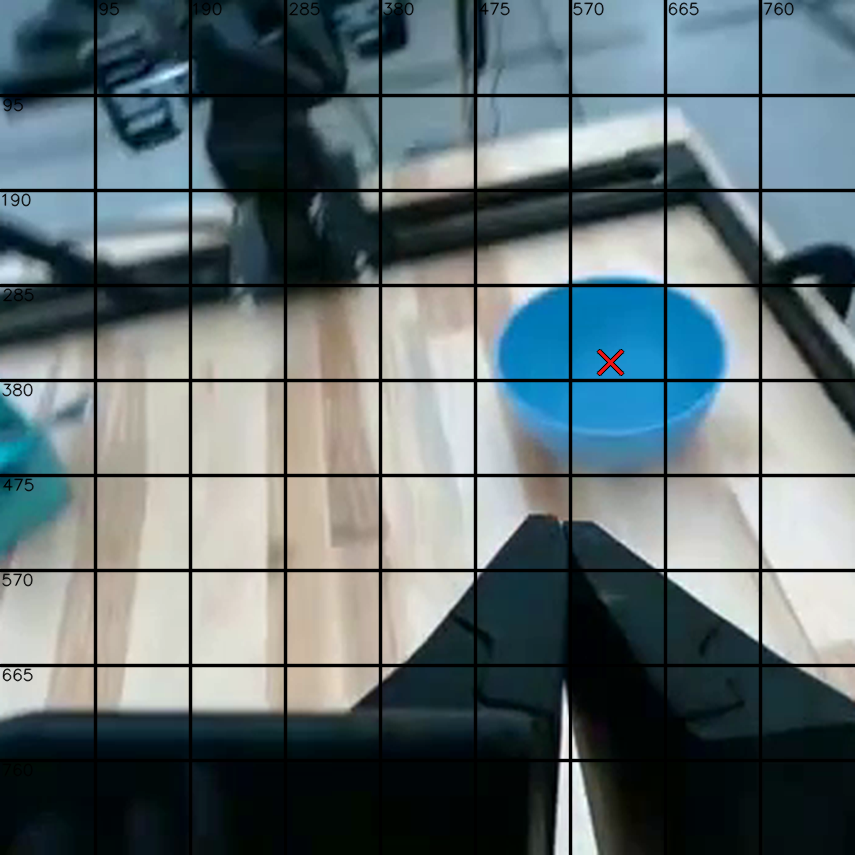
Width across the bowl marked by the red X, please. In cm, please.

14.8 centimeters

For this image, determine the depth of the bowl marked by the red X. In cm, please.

59.2 centimeters

